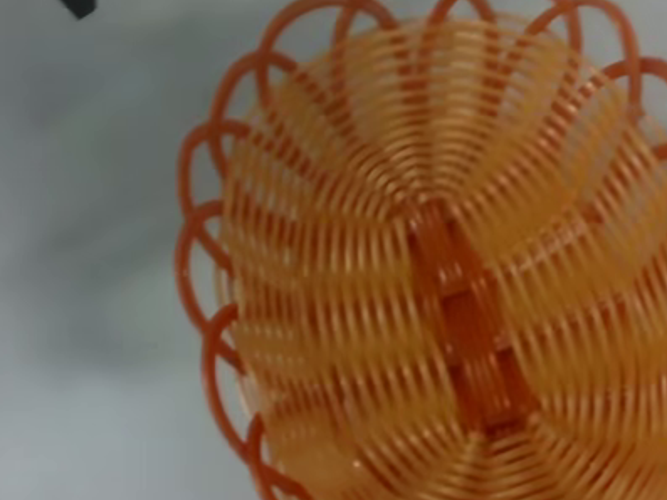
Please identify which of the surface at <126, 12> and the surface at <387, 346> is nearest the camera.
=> the surface at <387, 346>
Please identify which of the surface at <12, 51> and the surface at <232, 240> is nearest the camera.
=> the surface at <232, 240>
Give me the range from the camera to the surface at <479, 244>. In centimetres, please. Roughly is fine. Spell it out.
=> twenty-seven centimetres
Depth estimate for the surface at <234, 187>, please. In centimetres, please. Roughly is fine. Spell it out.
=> twenty-seven centimetres
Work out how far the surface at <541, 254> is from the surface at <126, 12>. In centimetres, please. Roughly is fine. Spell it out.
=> eighteen centimetres
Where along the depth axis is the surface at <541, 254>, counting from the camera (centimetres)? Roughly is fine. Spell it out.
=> twenty-six centimetres
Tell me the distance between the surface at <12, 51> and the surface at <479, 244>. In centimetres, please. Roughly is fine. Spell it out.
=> nineteen centimetres
